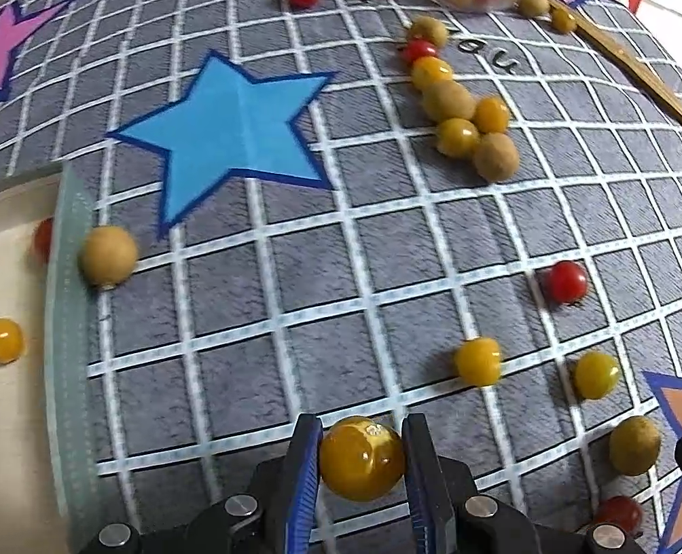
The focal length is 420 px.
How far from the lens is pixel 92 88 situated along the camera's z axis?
0.738 ft

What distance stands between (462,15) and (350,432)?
0.305 metres

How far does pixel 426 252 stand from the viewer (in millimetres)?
185

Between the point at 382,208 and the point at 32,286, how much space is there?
0.180 m

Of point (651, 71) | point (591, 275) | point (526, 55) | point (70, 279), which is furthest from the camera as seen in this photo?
point (651, 71)

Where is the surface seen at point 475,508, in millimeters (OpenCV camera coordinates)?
(27, 46, 71)

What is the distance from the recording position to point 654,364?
168 millimetres

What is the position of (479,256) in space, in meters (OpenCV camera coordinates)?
(0.063, -0.010, 0.185)

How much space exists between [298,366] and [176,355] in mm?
52

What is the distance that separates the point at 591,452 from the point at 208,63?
301 millimetres

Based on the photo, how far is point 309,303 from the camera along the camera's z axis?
173 millimetres

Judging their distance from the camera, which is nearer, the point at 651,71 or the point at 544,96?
the point at 544,96

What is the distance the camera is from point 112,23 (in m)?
0.257

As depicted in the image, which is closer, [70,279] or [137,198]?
[70,279]

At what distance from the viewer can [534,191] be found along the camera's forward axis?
0.201 metres

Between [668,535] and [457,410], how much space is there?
142 millimetres

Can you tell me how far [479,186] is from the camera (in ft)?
0.660

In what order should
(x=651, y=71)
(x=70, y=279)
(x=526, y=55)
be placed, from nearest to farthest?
(x=70, y=279) → (x=526, y=55) → (x=651, y=71)

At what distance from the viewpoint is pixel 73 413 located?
133 mm

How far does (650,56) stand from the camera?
276 mm

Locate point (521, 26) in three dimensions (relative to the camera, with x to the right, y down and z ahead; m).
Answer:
(0.139, -0.205, 0.269)

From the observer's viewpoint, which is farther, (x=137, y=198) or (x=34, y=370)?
(x=137, y=198)

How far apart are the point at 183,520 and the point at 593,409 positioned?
0.185m
